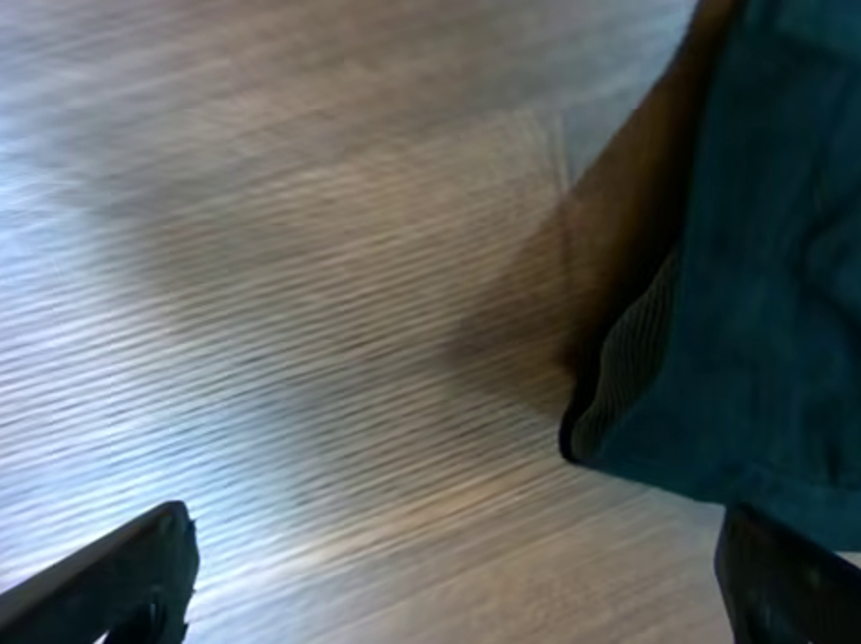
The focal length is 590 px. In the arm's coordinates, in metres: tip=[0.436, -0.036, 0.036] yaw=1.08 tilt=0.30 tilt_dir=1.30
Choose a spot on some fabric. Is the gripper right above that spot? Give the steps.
Fabric: at (827, 401)
Spot straight below the gripper: (396, 387)
Offset right in the picture ≈ 0.137 m
Offset up in the picture ≈ -0.024 m
Picture right, in the arm's axes = (cos(yaw), sin(yaw)) = (cos(1.08), sin(1.08)) = (0.471, 0.882)
Picture up, in the arm's axes = (-sin(yaw), cos(yaw)) = (-0.882, 0.471)
Move = offset right × picture right + offset up × picture up = 0.137 × (0.471, 0.882) + (-0.024) × (-0.882, 0.471) = (0.086, 0.110) m
Goal = tip + move = (0.436, -0.036) + (0.086, 0.110) = (0.522, 0.074) m
Distance to move = √(0.086² + 0.110²) = 0.140 m
Lined up (within 0.02 m)? 0.140 ≥ 0.02, so no
